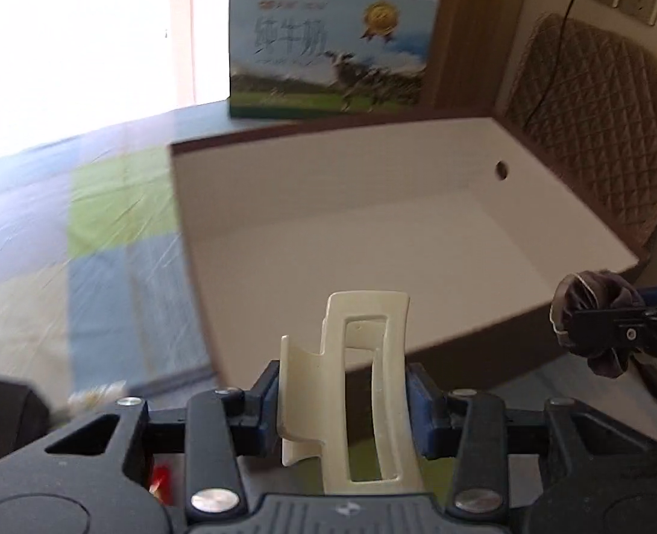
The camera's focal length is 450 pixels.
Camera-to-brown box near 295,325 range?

37.6 centimetres.

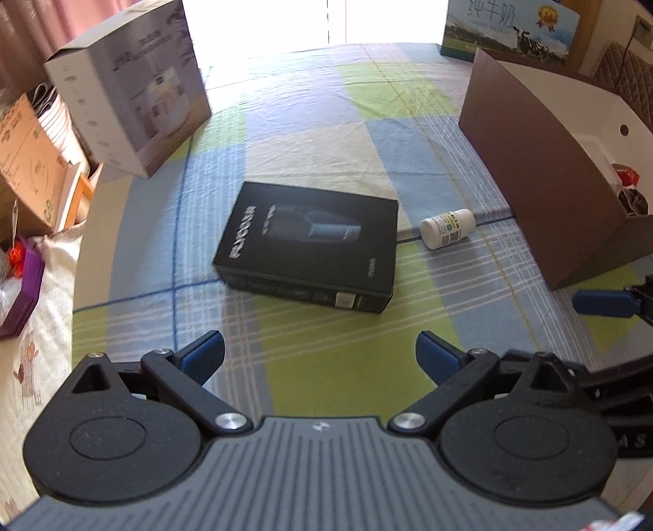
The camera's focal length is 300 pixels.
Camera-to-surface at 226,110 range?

36.8 centimetres.

